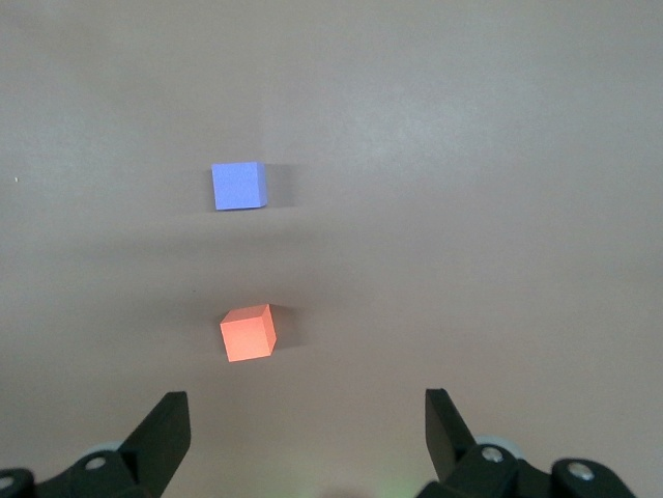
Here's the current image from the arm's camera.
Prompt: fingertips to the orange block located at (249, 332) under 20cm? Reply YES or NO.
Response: NO.

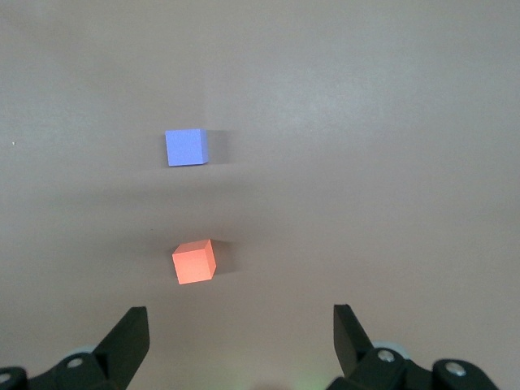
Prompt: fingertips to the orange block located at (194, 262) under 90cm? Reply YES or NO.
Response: YES.

